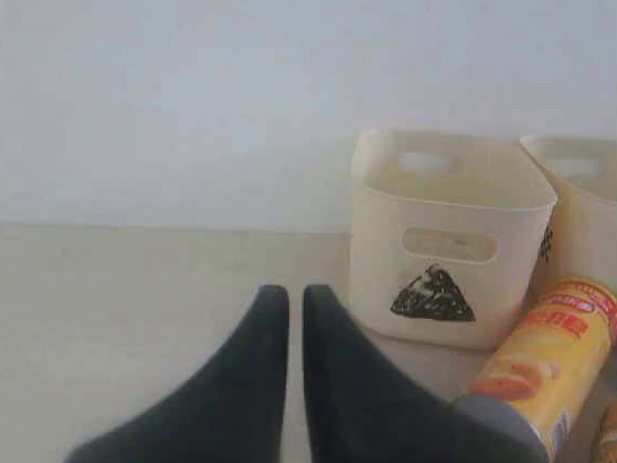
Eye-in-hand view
depth of the surface at (13, 40): 60 cm
depth of the surface at (45, 15): 59 cm
depth of the surface at (269, 185): 69 cm
depth of the surface at (3, 150): 66 cm
depth of the surface at (580, 344): 41 cm
depth of the surface at (26, 127): 65 cm
depth of the surface at (506, 376): 37 cm
Euclidean the surface at (26, 127)–the surface at (506, 376): 59 cm
